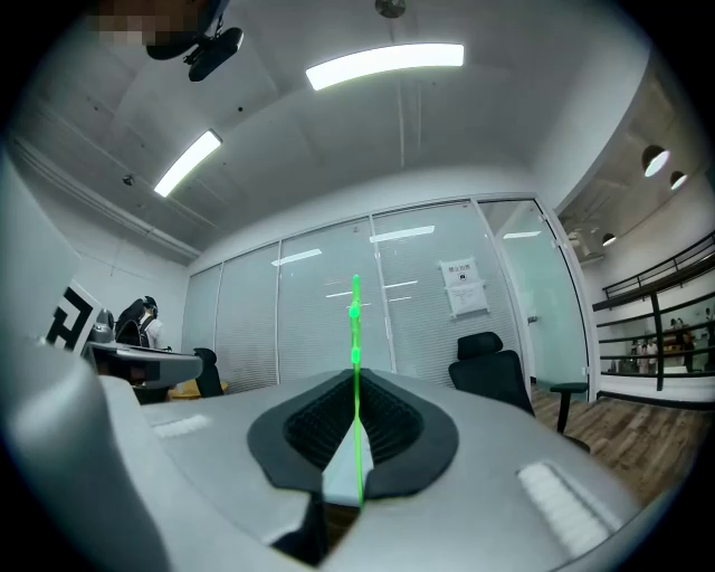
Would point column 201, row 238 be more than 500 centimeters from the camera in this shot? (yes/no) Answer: no
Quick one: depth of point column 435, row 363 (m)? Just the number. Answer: 1.23
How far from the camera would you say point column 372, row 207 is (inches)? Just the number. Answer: 71
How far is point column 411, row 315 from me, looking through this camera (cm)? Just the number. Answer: 139
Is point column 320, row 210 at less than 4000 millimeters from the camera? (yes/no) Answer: yes
